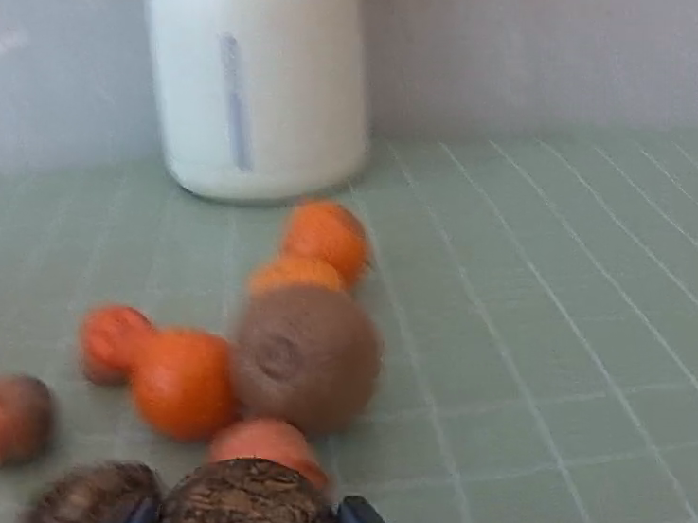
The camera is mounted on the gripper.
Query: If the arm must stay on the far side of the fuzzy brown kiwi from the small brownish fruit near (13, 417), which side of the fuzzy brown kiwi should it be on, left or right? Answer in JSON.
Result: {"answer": "right"}
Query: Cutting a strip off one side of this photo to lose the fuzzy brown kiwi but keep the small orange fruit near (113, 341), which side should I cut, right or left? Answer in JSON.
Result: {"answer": "right"}
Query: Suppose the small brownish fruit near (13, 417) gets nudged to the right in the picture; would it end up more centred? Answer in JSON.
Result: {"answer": "yes"}
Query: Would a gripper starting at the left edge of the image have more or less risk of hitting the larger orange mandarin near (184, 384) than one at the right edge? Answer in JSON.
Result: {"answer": "more"}
